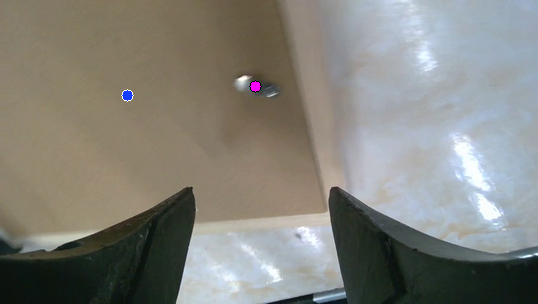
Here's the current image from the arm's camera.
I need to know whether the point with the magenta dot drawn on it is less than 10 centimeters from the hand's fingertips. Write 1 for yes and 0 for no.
1

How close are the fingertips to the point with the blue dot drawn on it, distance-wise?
9.5 centimeters

